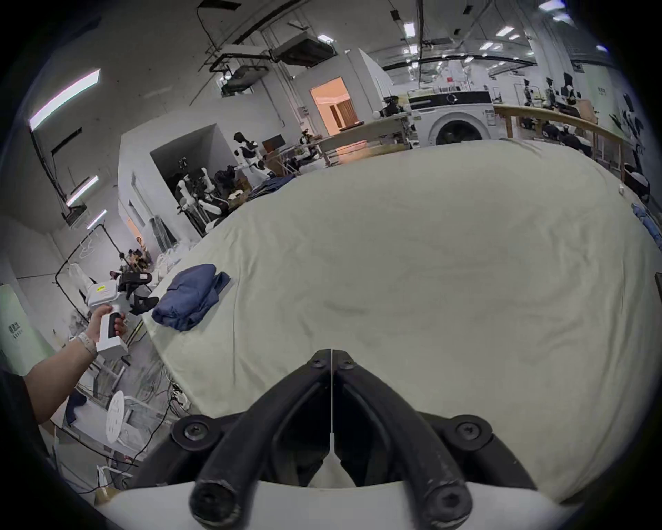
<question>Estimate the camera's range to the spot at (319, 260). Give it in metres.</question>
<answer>0.336m</answer>
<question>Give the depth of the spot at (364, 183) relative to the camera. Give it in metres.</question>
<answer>0.573m</answer>
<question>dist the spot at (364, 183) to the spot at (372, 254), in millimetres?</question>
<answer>370mm</answer>
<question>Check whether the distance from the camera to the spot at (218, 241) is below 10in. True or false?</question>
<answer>false</answer>
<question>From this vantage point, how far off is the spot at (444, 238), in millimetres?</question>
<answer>259mm</answer>
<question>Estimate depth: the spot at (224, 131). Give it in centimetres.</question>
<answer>370.2cm</answer>
